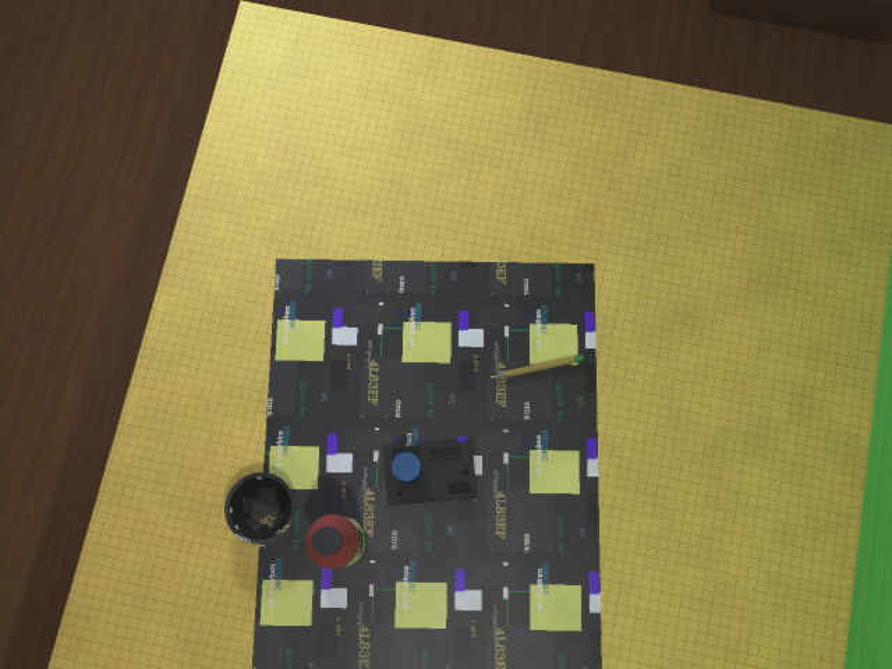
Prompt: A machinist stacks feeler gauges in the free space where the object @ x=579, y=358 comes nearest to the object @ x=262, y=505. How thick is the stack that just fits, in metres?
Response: 0.27

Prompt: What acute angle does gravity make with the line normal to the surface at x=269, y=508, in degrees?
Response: 0

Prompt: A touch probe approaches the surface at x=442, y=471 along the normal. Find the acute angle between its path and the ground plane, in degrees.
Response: 90

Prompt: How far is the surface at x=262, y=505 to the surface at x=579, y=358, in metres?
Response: 0.42

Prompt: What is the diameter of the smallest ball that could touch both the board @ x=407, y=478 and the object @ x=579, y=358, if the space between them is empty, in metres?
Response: 0.08

